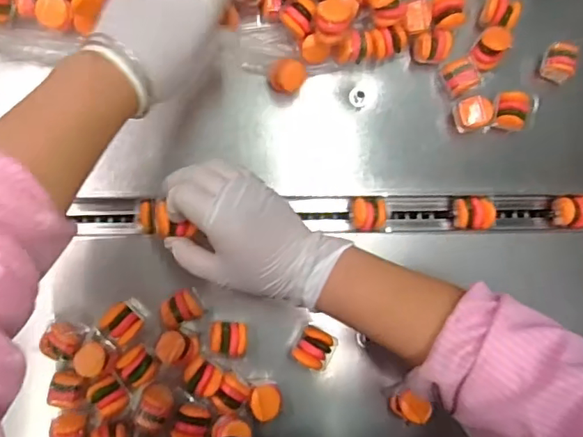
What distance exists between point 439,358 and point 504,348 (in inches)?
1.67

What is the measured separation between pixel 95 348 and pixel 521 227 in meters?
0.441

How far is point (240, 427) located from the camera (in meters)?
0.473

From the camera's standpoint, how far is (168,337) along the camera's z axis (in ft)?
1.537

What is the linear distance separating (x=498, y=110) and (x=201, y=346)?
358mm

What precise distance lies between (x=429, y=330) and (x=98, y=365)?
0.909 ft

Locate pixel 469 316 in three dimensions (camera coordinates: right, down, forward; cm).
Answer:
(12.3, 6.9, 38.3)

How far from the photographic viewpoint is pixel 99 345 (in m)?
0.459

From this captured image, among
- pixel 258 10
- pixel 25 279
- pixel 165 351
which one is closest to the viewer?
pixel 25 279

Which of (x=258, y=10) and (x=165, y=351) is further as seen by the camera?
(x=258, y=10)

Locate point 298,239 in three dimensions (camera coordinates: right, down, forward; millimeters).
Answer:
(5, 16, 415)

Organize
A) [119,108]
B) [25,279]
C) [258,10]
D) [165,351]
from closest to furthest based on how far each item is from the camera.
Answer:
[25,279] < [119,108] < [165,351] < [258,10]

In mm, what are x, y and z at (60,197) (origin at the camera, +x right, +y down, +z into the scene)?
(-155, -14, 356)

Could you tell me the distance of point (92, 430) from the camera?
0.469 metres

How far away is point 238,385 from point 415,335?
0.172 meters

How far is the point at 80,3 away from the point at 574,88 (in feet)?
2.568

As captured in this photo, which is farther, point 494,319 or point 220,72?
point 220,72

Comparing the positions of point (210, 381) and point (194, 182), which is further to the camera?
point (210, 381)

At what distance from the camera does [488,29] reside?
0.534 m

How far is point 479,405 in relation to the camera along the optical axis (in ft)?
1.244

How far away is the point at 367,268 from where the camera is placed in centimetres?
41.2

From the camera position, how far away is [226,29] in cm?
44.2

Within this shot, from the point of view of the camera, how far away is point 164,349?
467mm
